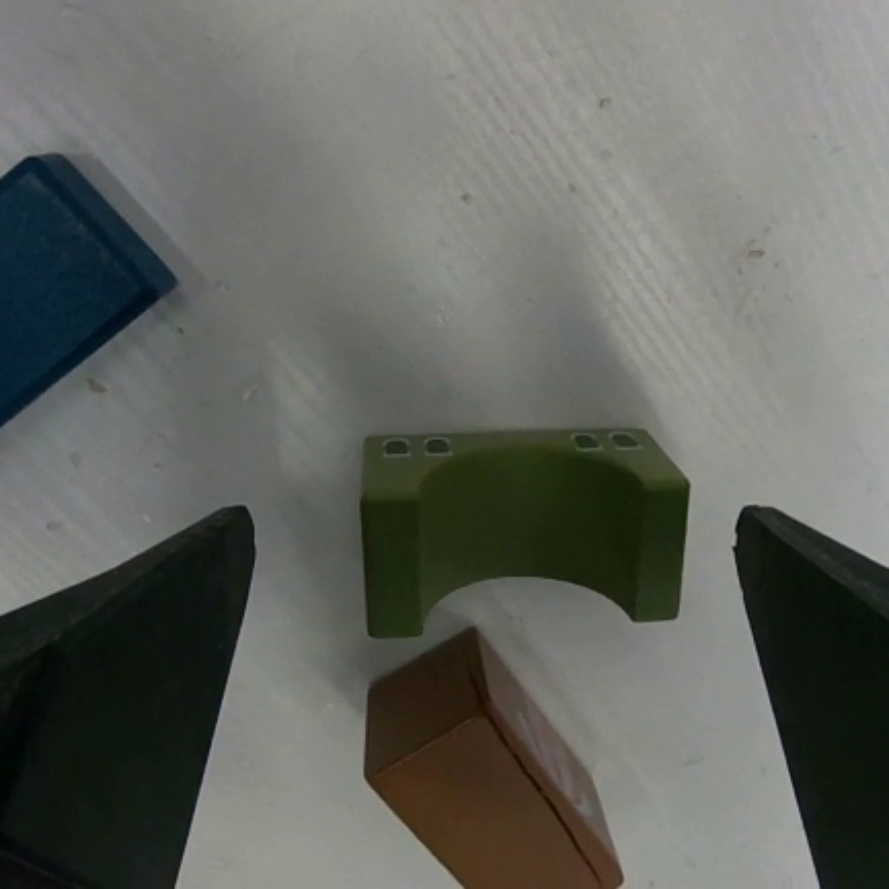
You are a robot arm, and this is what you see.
**Question:** Which of the olive-green arch block seen at (584, 508) or the brown block seen at (471, 764) would a wiper moving upward from the image's bottom border reach sooner?
(a) the olive-green arch block
(b) the brown block
**Answer:** (b)

**Question:** In the horizontal range covered by the brown block seen at (471, 764) and the blue block seen at (35, 274), is the brown block seen at (471, 764) at the right or left end?
(a) right
(b) left
**Answer:** (a)

**Question:** To help someone find the olive-green arch block seen at (584, 508), should I tell them to look right of the blue block seen at (35, 274) in the image?
(a) yes
(b) no
**Answer:** (a)

